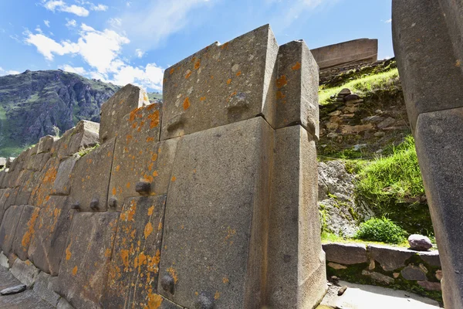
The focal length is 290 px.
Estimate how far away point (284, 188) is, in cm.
213.9
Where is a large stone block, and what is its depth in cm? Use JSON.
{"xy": [295, 224], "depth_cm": 203.4}
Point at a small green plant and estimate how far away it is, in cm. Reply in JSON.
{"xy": [381, 231], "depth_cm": 405.1}
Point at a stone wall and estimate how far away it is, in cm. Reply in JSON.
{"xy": [386, 266], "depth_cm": 348.4}
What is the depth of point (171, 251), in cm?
228.0
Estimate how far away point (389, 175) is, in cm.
512.4
